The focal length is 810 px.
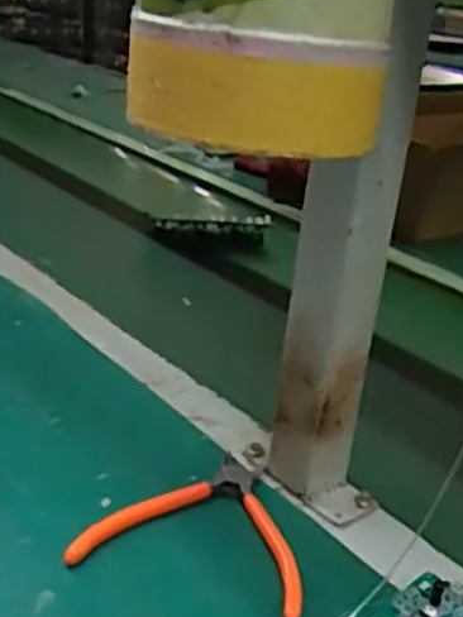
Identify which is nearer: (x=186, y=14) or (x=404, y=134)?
(x=186, y=14)

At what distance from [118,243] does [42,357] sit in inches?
15.59

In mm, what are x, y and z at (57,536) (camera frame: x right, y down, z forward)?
(-100, 131, 475)

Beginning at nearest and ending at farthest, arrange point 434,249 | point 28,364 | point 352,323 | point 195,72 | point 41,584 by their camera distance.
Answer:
point 195,72 → point 41,584 → point 352,323 → point 28,364 → point 434,249

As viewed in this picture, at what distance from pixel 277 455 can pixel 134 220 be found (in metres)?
0.580

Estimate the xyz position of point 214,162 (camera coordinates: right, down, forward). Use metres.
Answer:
(-0.029, -0.250, 1.391)

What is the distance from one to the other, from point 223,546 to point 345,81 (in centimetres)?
27.5

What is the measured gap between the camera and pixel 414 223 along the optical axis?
1063mm

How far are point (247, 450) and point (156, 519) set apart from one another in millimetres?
96

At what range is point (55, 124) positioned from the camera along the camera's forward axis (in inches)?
60.07

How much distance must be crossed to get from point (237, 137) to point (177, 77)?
0.116ft

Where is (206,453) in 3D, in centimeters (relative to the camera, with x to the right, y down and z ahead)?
(-1.7, 9.9, 55.7)

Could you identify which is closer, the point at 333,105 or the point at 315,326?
the point at 333,105

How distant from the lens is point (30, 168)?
1.142m

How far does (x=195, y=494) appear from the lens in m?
0.517

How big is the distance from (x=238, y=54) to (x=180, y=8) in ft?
0.121

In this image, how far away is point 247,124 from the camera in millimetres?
348

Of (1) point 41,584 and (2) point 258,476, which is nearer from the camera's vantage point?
(1) point 41,584

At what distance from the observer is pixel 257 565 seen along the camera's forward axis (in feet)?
1.535

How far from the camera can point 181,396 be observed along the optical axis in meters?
0.633

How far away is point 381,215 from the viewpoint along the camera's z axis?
0.467 meters

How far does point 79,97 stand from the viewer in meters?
1.687

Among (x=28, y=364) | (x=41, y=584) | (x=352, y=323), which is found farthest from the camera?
(x=28, y=364)
